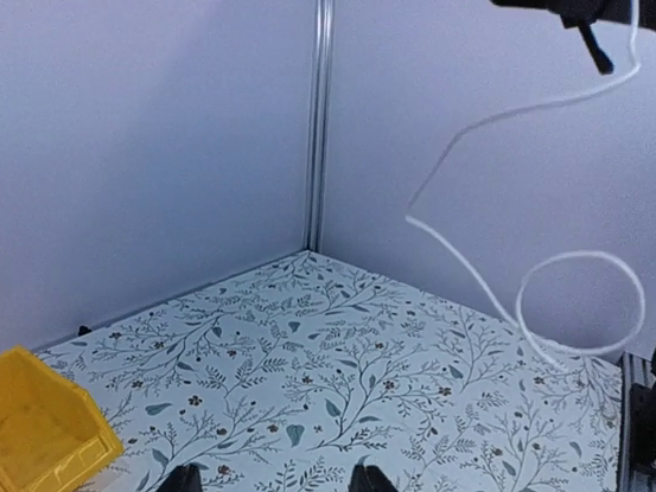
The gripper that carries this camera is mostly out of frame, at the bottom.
Is the yellow plastic bin at pixel (37, 429) inside 80 cm of the manipulator's finger tips? Reply YES or NO.
YES
